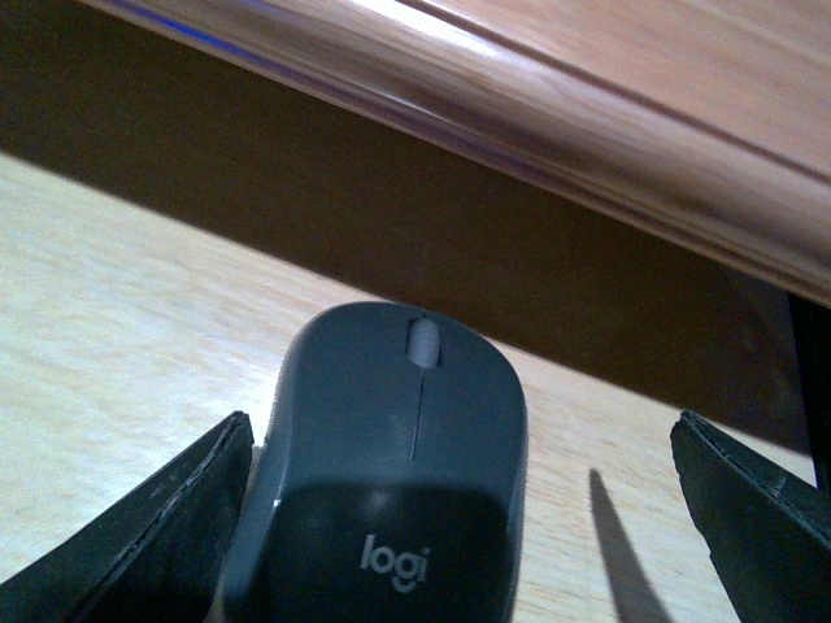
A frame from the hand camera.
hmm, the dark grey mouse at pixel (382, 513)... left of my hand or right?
left
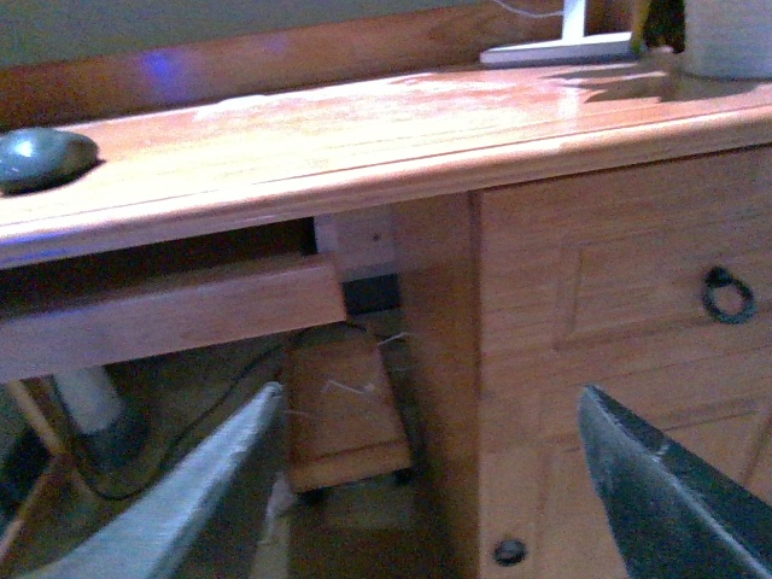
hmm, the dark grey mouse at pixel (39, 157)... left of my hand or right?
left
